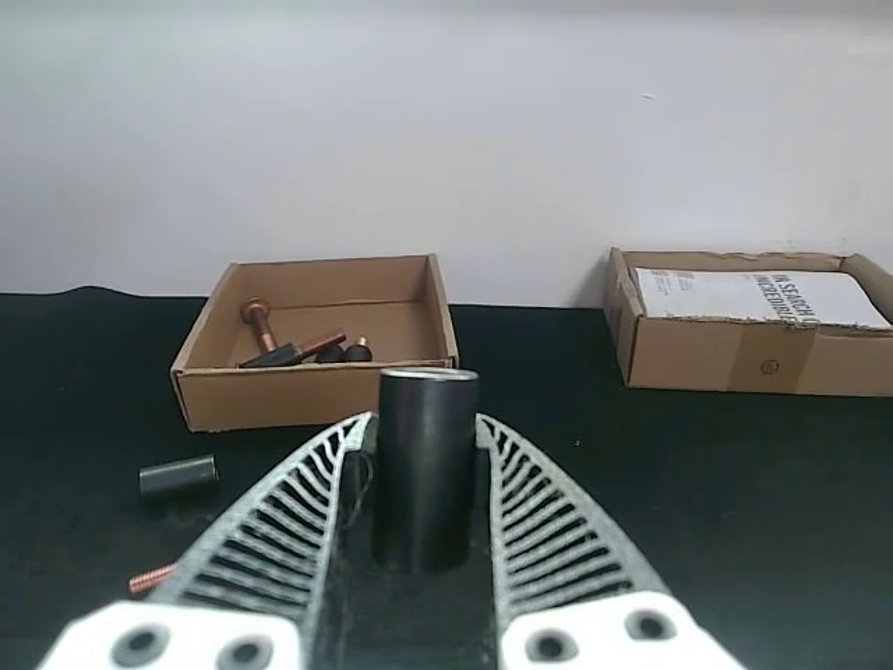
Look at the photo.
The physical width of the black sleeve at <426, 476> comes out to 19mm.
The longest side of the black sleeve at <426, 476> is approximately 38mm.
